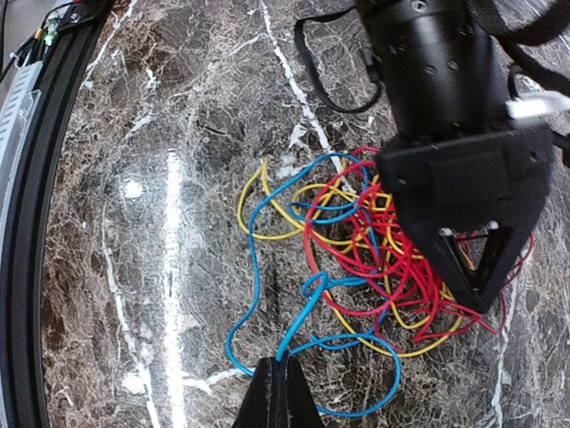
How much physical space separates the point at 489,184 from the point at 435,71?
0.047 m

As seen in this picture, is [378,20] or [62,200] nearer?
[378,20]

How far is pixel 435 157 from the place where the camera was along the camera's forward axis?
89mm

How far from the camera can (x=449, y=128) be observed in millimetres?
101

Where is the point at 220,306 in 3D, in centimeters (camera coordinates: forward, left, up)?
(17.6, 3.4, -5.5)

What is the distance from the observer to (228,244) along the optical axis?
18.7cm

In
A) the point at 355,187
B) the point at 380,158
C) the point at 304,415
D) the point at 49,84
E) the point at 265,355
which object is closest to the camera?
the point at 304,415

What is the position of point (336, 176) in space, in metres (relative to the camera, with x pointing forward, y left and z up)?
(0.196, -0.039, 0.025)

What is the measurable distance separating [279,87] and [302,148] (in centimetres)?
5.7

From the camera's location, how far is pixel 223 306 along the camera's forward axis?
0.578ft

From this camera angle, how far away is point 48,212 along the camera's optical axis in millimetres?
201

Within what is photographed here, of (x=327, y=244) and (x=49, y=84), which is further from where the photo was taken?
(x=49, y=84)

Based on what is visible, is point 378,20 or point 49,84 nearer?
point 378,20

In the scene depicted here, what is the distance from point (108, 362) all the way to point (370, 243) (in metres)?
0.188

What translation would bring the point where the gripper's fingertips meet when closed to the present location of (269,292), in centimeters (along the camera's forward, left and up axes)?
(8.4, 0.5, 0.6)

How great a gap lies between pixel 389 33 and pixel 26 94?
0.360m

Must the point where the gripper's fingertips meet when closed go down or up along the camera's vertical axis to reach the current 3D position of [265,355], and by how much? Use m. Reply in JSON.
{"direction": "down", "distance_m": 0.030}

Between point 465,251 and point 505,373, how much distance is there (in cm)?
9.5

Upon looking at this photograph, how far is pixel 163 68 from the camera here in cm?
23.5

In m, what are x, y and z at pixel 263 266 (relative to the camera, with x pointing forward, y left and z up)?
(0.182, 0.008, -0.031)

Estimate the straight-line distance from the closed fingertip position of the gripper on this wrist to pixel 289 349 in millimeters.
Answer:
78

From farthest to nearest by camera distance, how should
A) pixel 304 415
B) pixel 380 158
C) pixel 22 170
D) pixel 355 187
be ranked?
pixel 22 170, pixel 355 187, pixel 380 158, pixel 304 415

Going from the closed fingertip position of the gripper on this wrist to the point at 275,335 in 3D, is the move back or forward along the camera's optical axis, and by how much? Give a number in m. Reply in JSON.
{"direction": "forward", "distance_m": 0.076}

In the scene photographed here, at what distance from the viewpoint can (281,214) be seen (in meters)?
0.190

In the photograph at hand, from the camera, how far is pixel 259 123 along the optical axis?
0.695 feet

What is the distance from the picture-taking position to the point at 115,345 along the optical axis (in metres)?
0.170

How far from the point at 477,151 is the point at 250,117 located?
0.165 m
